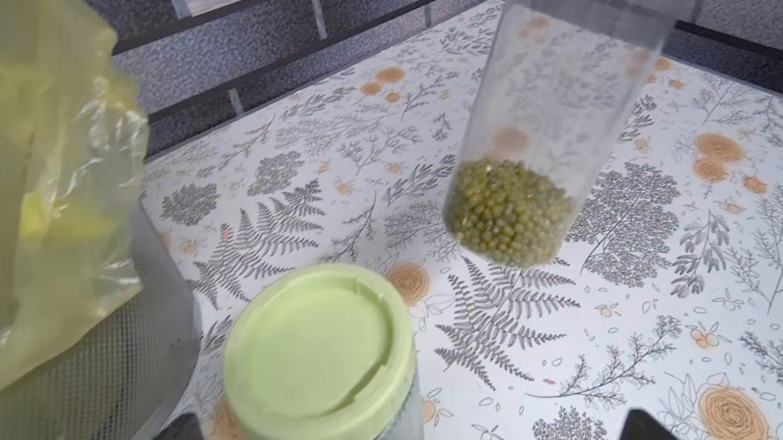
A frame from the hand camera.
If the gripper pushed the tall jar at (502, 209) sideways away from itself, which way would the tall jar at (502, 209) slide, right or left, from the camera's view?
right
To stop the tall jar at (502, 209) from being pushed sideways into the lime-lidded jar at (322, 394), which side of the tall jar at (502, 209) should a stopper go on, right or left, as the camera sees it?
left
